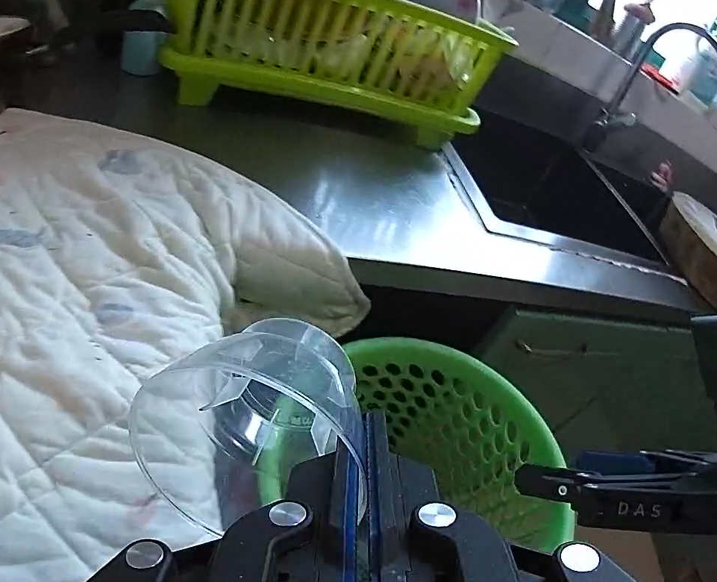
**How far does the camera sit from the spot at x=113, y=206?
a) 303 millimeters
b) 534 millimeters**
a) 303 millimeters

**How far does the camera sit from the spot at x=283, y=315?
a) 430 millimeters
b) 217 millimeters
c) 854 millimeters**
a) 430 millimeters

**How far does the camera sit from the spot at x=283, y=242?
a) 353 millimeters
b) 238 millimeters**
a) 353 millimeters

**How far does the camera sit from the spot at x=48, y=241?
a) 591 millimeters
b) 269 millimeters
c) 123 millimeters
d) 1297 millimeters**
b) 269 millimeters

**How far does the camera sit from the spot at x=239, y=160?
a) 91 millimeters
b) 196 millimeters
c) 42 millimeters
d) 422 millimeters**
d) 422 millimeters

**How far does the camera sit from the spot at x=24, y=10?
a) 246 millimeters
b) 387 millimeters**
b) 387 millimeters

